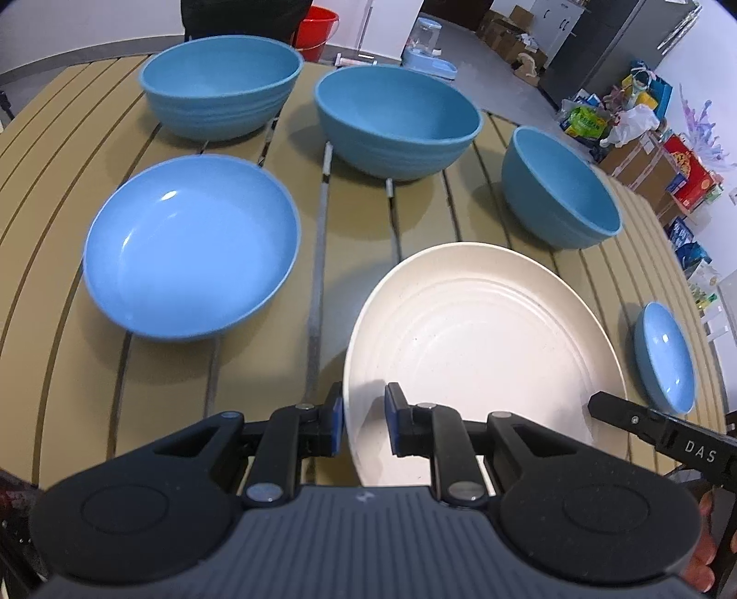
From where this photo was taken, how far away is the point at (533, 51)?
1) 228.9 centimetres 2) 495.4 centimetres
1) 228.9 centimetres
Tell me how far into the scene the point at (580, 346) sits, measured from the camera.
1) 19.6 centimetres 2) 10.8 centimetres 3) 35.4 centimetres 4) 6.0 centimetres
1) 19.6 centimetres
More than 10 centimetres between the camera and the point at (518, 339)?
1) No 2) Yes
2) Yes
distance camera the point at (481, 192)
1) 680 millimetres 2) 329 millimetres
2) 329 millimetres
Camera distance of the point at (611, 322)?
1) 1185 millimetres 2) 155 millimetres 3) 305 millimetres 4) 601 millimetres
3) 305 millimetres
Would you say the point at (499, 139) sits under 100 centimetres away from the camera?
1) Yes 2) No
1) Yes
